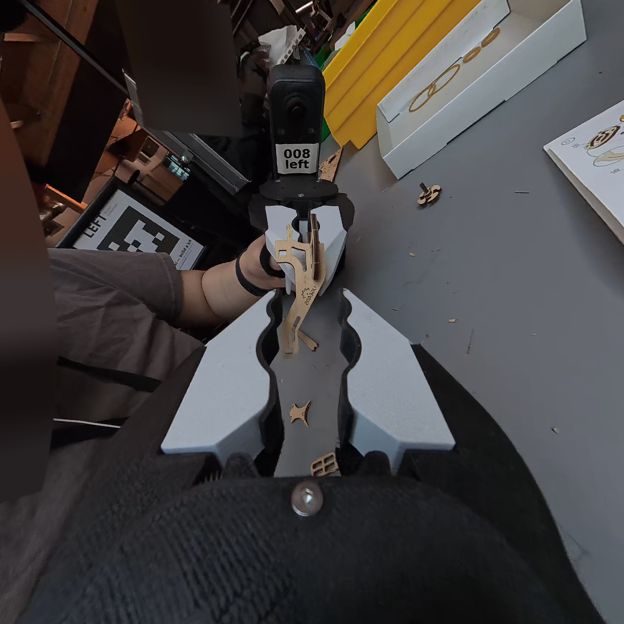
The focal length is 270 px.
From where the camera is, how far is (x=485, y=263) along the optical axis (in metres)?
0.18

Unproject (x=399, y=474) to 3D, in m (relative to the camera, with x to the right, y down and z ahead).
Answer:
(0.022, 0.040, 0.065)

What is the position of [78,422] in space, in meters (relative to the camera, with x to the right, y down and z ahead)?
(-0.220, 0.105, 0.250)

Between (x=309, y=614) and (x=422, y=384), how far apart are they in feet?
0.19

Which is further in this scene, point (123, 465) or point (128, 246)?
point (128, 246)

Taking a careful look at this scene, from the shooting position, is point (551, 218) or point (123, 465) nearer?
point (123, 465)

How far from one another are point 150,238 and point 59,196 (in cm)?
599.9

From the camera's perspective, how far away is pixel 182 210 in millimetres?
1209

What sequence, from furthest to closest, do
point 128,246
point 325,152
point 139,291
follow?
point 128,246 > point 325,152 > point 139,291

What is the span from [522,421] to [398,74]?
1.565 feet

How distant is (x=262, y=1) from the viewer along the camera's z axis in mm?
4401

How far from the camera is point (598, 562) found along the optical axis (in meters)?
0.09

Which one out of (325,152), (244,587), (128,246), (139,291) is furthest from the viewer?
(128,246)

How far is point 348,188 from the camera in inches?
16.25

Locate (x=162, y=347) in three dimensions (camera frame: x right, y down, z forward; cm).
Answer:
(-19.8, 4.7, 35.3)

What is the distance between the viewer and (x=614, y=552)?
89 millimetres

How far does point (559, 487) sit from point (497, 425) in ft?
0.24

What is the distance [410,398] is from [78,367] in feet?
1.11

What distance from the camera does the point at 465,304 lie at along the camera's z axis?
0.17 meters

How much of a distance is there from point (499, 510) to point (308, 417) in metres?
0.19

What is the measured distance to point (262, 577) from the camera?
0.134 feet

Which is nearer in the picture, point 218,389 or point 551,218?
point 218,389

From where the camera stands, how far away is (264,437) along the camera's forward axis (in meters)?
0.07
